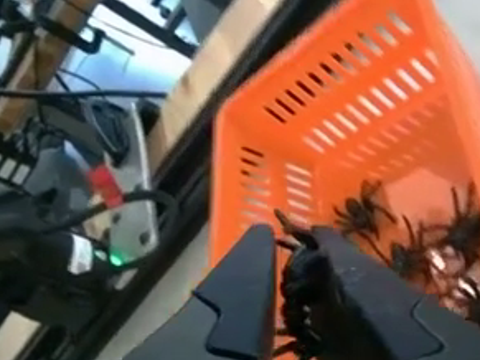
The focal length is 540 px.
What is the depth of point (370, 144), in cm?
24.6
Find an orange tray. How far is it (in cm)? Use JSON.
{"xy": [362, 109], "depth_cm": 24.4}
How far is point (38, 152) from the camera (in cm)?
164.8
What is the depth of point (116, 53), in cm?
147.9
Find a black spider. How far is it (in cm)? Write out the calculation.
Pixel: (355, 220)
Endpoints: (353, 198), (379, 230)
Apparent span = √((379 - 353)² + (230 - 198)²) = 41 px
True span ≈ 1.8 cm
Distance from the camera = focal length · true span / apparent span = 540 · 1.8 / 41 = 23.7 cm
